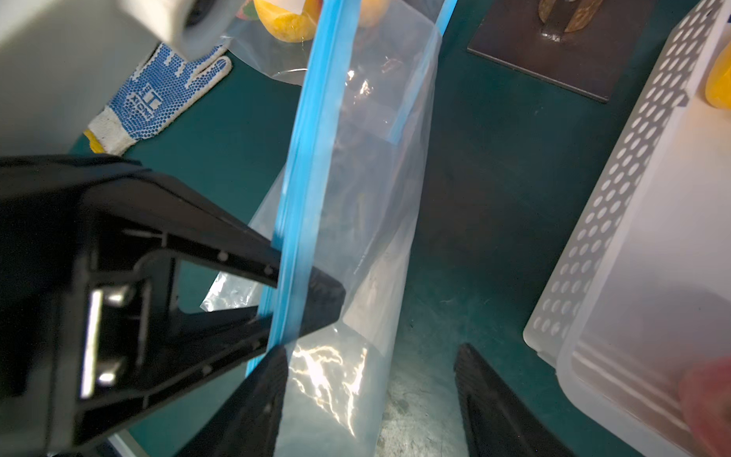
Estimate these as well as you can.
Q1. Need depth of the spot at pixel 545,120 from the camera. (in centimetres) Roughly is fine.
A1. 25

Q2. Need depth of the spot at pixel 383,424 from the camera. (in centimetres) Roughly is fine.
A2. 23

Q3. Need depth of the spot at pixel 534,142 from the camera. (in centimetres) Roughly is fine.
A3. 25

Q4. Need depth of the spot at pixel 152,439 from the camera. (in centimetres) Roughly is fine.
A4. 26

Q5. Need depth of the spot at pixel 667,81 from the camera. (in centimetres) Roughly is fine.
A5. 19

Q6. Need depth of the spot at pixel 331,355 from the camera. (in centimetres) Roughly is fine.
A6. 25

